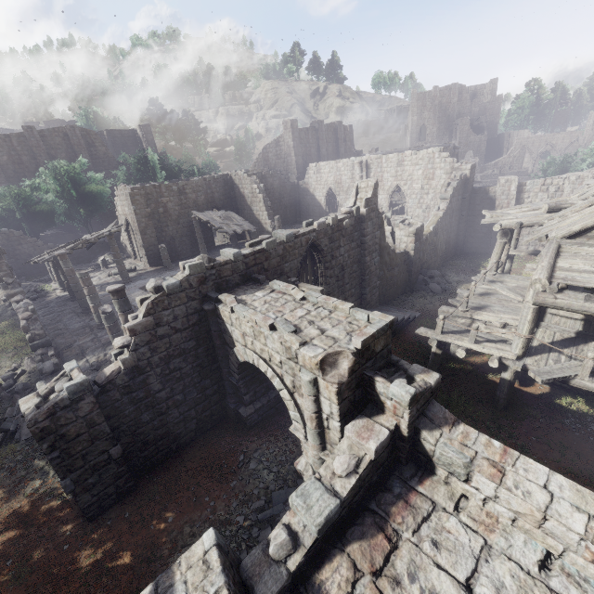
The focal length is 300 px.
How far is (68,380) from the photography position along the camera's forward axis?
25.7 ft

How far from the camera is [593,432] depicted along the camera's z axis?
9.20m

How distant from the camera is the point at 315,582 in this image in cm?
506

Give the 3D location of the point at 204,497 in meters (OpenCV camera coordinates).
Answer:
(-2.69, 5.83, 8.66)

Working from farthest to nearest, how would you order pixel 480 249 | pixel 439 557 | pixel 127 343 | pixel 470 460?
1. pixel 480 249
2. pixel 127 343
3. pixel 470 460
4. pixel 439 557

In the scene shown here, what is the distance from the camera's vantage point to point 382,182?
29625 millimetres

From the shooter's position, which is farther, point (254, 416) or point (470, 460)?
point (254, 416)

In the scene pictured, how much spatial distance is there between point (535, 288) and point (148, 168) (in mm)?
41842

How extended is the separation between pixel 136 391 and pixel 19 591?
4.79 m

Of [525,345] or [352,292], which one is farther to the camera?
[352,292]

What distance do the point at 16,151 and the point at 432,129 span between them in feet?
276

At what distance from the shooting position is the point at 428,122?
76.6m

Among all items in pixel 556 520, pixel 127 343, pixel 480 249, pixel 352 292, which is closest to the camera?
pixel 556 520

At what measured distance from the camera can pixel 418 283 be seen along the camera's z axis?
2098 cm

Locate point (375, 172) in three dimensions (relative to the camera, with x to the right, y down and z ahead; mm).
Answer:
(7864, -12517, 29781)

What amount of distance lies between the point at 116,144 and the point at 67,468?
55.7m

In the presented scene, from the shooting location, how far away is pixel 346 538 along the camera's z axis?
219 inches

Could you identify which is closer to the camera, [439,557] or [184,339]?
[439,557]

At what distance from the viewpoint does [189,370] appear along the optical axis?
9.86m

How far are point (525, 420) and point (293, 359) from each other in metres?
8.65

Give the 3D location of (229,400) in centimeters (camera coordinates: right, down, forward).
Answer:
(-247, 379, 1088)

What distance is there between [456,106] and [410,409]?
91870 millimetres

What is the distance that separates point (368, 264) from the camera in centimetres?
1603
